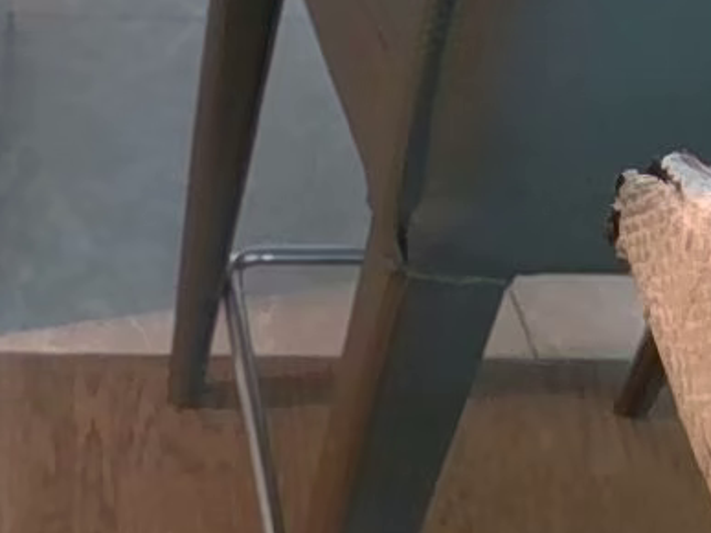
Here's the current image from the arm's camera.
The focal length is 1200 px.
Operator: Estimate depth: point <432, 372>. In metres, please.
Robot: around 0.436 metres
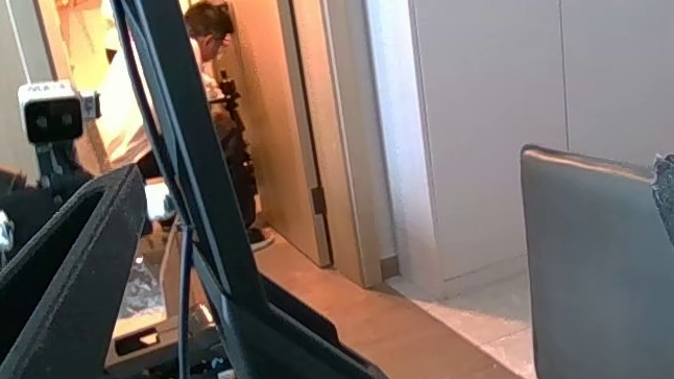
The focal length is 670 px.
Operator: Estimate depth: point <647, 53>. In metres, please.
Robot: around 2.269 metres
